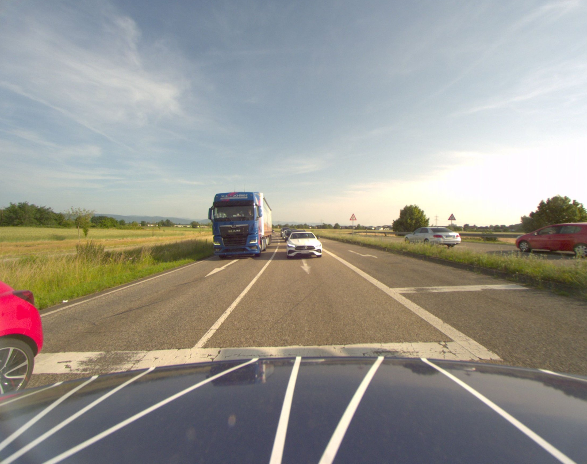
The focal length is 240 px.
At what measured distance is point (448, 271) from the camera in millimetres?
8564

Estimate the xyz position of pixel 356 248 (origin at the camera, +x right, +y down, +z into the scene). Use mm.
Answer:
(4964, 1270, 19040)

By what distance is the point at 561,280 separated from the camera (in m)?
5.37

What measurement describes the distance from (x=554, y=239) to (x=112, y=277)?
19457 millimetres

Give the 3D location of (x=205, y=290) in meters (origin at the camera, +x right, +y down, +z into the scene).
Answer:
(-2.53, 1.68, 7.04)

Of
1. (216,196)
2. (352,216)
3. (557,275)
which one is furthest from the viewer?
(352,216)

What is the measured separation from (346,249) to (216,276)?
10964mm

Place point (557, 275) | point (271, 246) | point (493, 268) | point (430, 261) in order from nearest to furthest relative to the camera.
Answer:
point (557, 275)
point (493, 268)
point (430, 261)
point (271, 246)

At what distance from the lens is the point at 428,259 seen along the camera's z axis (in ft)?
35.0

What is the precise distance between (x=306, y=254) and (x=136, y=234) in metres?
58.2

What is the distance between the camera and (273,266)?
10852mm

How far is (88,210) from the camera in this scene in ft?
98.6

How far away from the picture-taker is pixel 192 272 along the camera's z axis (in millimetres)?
10271

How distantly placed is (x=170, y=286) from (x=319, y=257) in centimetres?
737

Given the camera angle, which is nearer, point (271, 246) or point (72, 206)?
point (271, 246)

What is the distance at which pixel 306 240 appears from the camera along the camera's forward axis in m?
13.7

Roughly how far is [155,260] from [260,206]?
7318 millimetres

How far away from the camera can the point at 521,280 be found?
6259mm

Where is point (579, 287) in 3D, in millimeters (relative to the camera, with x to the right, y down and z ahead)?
(6007, 1156, 4962)

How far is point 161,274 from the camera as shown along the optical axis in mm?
9879

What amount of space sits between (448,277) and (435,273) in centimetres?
76

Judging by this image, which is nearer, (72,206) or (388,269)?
(388,269)
